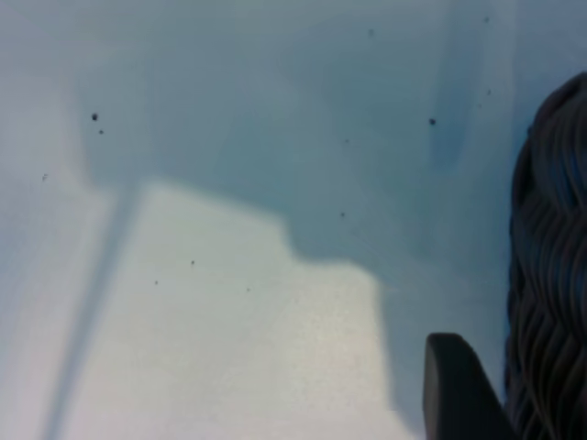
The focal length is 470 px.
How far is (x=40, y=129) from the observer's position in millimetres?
113

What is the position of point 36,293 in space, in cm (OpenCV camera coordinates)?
(-6.6, 2.2, 12.0)

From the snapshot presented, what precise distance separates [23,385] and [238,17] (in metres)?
0.108

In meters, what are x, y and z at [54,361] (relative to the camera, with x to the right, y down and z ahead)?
(-0.063, 0.040, 0.124)

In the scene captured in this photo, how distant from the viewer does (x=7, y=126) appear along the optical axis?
0.370 ft

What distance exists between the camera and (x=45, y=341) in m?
0.123

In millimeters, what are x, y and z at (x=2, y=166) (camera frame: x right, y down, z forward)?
(-71, -10, 114)

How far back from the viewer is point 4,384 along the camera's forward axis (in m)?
0.124

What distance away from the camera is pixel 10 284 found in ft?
0.393

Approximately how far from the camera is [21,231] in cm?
11.7

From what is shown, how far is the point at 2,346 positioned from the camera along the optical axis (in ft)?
0.402

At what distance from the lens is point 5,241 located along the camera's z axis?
0.386 feet

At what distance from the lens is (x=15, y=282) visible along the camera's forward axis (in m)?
0.120
